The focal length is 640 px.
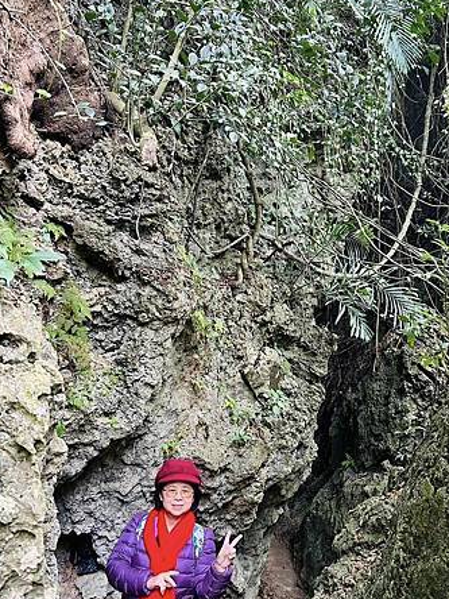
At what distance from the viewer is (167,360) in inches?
151

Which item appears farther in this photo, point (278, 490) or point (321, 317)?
point (321, 317)

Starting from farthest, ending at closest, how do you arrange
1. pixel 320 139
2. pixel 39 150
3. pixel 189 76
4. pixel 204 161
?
pixel 320 139 > pixel 204 161 > pixel 189 76 > pixel 39 150

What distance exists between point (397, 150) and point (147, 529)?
4.58 metres

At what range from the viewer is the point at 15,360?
2442 millimetres

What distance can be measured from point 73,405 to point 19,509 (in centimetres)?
114

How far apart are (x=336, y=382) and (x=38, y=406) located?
15.9 feet

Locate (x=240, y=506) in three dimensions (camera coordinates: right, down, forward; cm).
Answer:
(11, 139, 434)

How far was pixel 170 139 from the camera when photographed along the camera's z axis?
170 inches

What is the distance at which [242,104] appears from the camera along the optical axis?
14.2ft

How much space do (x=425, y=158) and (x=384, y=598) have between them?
14.8 ft

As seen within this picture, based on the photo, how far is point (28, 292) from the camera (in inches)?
113

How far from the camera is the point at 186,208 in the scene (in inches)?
182

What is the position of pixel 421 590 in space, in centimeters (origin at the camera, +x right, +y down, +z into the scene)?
(90, 132, 292)

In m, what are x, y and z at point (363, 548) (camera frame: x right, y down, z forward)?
(1.00, 1.79, 4.63)

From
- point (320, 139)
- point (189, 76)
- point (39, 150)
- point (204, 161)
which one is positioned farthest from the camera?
point (320, 139)

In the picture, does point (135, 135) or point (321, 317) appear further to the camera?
point (321, 317)

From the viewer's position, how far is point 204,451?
4.03 metres

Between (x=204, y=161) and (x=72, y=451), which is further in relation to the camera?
(x=204, y=161)

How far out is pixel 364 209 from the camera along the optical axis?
666cm

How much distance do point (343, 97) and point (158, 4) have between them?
209 centimetres

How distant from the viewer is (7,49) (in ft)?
8.99

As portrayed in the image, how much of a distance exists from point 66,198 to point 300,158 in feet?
8.02
